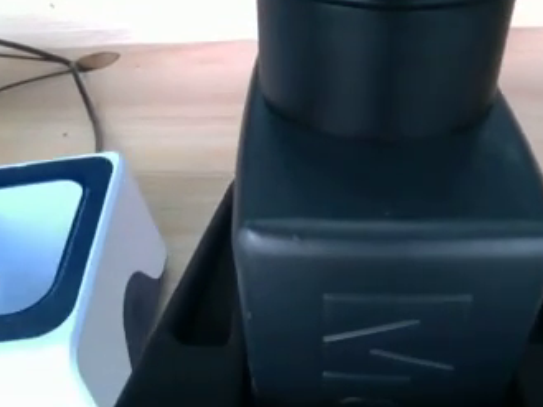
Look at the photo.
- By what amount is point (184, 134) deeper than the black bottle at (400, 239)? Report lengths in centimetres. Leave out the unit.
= 34.2
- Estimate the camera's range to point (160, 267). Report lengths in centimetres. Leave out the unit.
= 26.7
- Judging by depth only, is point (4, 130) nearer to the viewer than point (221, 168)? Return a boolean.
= false
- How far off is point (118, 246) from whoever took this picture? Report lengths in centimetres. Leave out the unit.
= 22.2
